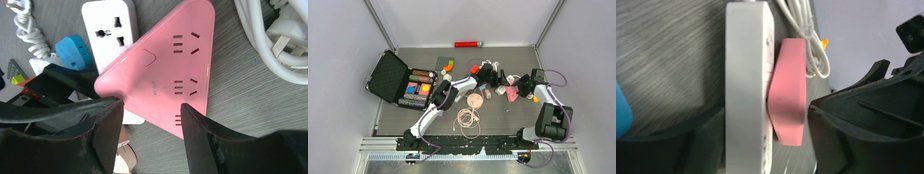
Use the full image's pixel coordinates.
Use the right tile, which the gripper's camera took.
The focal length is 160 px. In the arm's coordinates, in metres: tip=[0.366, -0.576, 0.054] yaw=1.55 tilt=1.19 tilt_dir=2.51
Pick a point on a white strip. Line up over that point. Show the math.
White strip: pixel (747, 90)
Going straight down, the gripper lands at: (766, 106)
Gap right in the image: about -0.032 m
Gap up in the image: about 0.016 m
Image right, in the arm's axes = (cos(yaw), sin(yaw)) = (cos(1.55), sin(1.55)) = (0.021, 1.000)
Image up, in the arm's axes = (-sin(yaw), cos(yaw)) = (-1.000, 0.021)
Move = gap right * image right + gap up * image up = -0.032 * (0.021, 1.000) + 0.016 * (-1.000, 0.021) = (-0.017, -0.032) m
Goal = tip + move = (0.366, -0.576) + (-0.017, -0.032) = (0.349, -0.608) m
Distance to move = sqrt((-0.017)^2 + (-0.032)^2) = 0.036 m
Lined up to begin with (within 0.02 m)? 0.036 >= 0.02, so no
